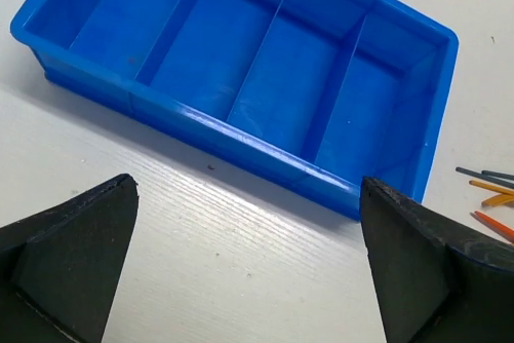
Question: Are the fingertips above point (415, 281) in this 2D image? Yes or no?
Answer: Yes

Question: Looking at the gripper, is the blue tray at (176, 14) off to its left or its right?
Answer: Left

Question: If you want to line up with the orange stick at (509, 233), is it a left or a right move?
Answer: Right

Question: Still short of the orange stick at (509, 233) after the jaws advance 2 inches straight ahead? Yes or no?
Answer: Yes

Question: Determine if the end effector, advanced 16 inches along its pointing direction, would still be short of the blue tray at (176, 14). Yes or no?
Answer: No

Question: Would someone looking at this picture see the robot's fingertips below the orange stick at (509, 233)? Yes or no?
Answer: No

